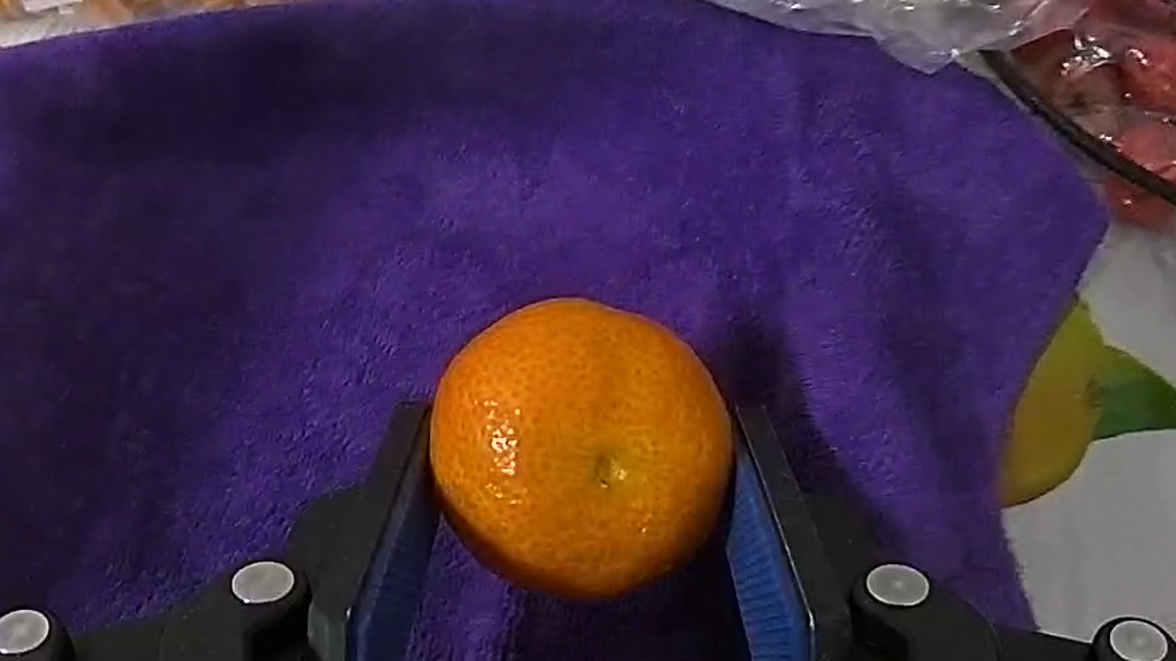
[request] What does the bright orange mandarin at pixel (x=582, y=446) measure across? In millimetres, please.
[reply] 40 mm
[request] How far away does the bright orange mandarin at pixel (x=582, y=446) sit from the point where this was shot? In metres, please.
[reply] 0.097 m
